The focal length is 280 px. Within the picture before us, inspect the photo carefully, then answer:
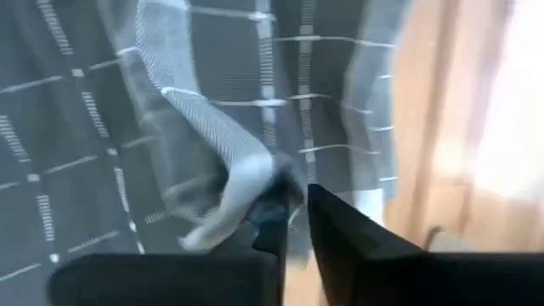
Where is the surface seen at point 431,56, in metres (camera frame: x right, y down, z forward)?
(0.114, -0.068, 0.194)

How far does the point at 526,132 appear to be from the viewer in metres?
0.231

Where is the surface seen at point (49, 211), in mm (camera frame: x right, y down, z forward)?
(-114, 30, 141)

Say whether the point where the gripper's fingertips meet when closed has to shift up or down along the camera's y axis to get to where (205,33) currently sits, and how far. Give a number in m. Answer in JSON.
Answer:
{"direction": "up", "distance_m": 0.076}

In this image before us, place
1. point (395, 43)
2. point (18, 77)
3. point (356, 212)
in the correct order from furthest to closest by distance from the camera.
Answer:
point (395, 43) > point (18, 77) > point (356, 212)

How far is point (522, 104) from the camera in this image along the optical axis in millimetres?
223

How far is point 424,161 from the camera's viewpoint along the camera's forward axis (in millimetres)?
214

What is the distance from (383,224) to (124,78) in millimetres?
202

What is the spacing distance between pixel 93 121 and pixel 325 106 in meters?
0.123

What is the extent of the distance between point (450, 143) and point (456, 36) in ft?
0.257

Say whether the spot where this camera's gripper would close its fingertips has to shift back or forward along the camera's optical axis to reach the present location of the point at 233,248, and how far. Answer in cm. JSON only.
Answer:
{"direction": "back", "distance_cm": 4.9}

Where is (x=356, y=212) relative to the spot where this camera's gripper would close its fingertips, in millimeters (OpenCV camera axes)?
(15, -1, -27)

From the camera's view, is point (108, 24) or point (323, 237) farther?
point (108, 24)

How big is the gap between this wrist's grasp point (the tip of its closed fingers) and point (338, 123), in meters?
0.068

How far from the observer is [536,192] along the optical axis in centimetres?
25.0

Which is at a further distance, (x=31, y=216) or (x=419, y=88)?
(x=419, y=88)

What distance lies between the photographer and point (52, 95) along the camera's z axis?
0.132 m

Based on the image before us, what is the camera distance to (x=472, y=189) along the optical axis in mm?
232

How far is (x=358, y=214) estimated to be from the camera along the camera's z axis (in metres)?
0.080

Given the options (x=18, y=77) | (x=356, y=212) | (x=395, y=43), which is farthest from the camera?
(x=395, y=43)

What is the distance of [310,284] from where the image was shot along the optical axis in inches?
8.45

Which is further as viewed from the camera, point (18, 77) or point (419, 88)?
point (419, 88)

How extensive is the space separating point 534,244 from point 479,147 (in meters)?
0.133

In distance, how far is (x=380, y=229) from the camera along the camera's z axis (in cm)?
7.1

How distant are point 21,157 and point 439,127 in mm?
262

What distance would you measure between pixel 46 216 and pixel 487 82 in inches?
11.95

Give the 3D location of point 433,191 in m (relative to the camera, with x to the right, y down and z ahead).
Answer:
(0.132, 0.031, 0.223)
